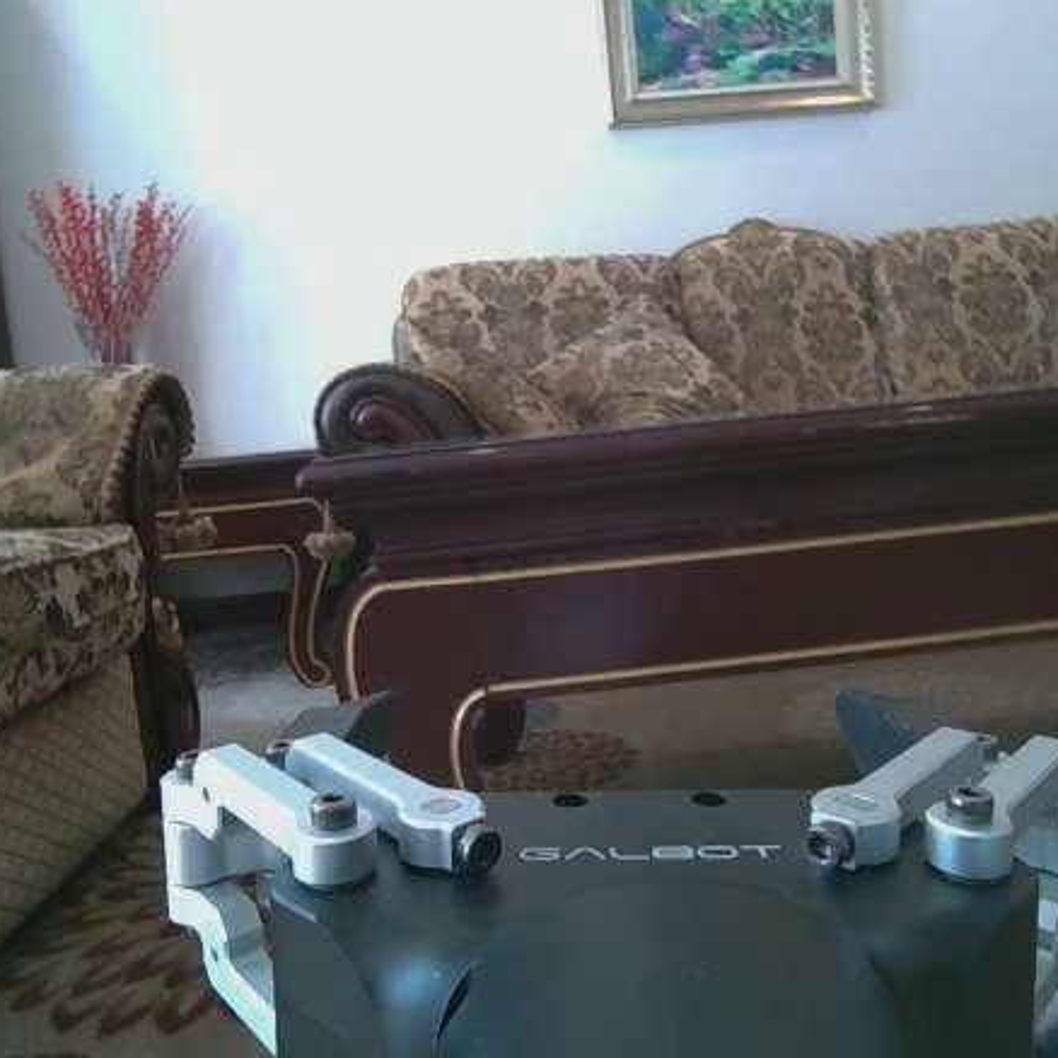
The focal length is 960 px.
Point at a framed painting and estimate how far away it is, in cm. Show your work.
Location: (735, 8)
Edge pixels: (606, 12), (876, 2)
Apparent size = √((876 - 606)² + (12 - 2)²) = 270 px
Real size ≈ 80.5 cm
Distance from the camera = focal length · real size / apparent size = 960 · 80.5 / 270 = 286.2 cm
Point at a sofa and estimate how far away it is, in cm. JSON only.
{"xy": [783, 322], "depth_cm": 255.9}
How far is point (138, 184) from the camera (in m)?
2.748
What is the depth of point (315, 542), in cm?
197.6
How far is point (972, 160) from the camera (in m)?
2.877
